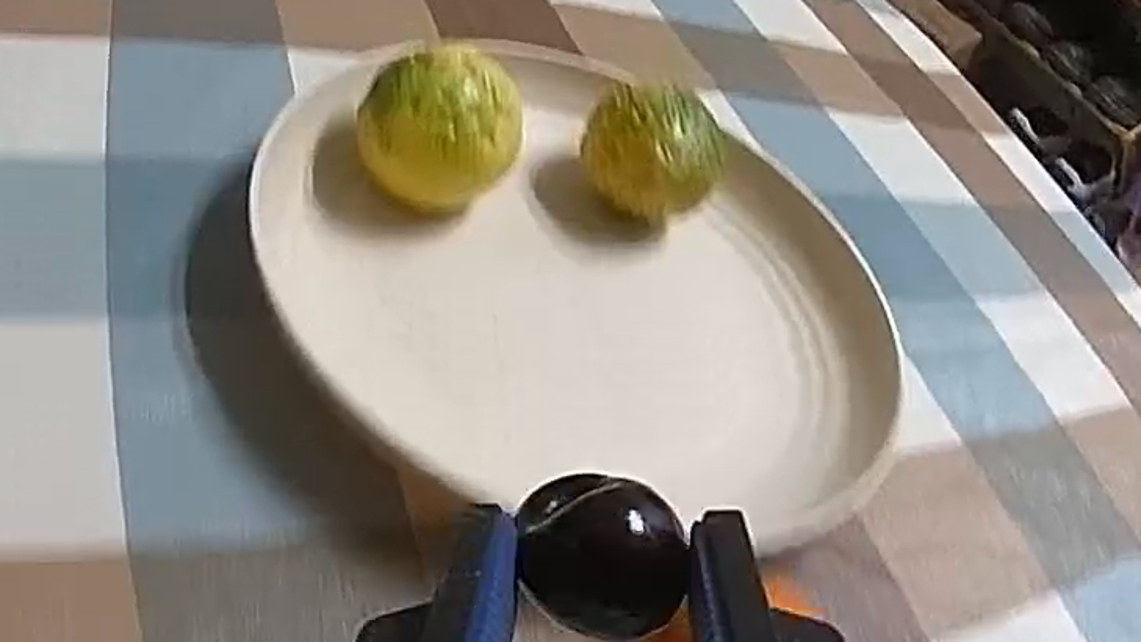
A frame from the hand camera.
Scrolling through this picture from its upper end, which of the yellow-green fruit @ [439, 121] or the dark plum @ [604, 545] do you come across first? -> The yellow-green fruit
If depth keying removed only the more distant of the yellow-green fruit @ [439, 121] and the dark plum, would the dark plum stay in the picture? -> Yes
